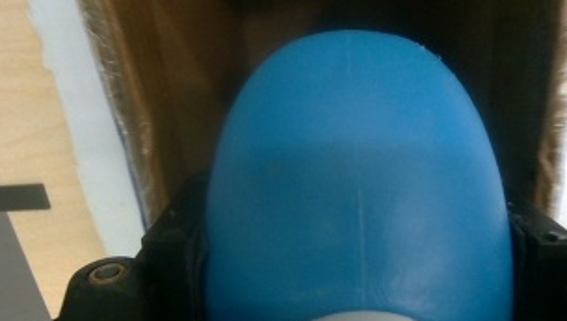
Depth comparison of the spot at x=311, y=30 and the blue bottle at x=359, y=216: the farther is the spot at x=311, y=30.
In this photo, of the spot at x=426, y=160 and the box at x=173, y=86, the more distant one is the box at x=173, y=86.
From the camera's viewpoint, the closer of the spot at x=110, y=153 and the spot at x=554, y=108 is the spot at x=554, y=108.
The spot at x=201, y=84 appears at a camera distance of 5.7 in.
